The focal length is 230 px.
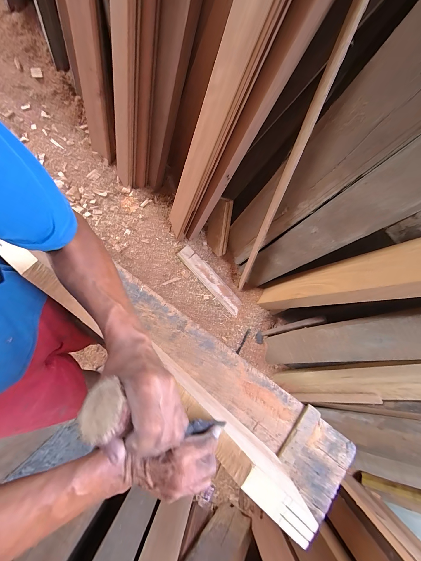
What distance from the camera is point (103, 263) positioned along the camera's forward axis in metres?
0.34

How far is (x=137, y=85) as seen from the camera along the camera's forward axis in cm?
62.7

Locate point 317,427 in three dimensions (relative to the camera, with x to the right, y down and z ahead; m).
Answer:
(0.246, 0.337, 0.527)

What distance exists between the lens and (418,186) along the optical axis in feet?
1.33

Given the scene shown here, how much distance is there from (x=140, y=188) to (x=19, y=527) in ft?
3.07

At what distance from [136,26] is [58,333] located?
725 mm

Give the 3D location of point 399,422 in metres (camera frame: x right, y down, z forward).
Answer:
(0.578, 0.435, 0.703)

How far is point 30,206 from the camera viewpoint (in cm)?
25.9

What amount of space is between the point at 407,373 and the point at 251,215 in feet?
2.21

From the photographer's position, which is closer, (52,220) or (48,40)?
(52,220)

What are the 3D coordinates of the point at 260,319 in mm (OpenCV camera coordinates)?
(212, 165, 966)

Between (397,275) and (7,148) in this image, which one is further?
(397,275)

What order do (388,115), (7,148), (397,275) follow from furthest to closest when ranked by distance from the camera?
(397,275) > (388,115) > (7,148)

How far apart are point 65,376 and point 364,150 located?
0.88 metres

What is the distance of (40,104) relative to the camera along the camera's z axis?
2.913 feet

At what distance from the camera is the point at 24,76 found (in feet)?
2.83

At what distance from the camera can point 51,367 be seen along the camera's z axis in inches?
21.88

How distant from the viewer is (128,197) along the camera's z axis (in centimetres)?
92.6

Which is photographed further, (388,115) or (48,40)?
(48,40)

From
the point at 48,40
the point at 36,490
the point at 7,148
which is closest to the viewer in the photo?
the point at 7,148

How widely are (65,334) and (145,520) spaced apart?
70.4cm

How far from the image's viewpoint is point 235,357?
0.56 metres

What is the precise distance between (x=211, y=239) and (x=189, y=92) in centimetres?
46.9
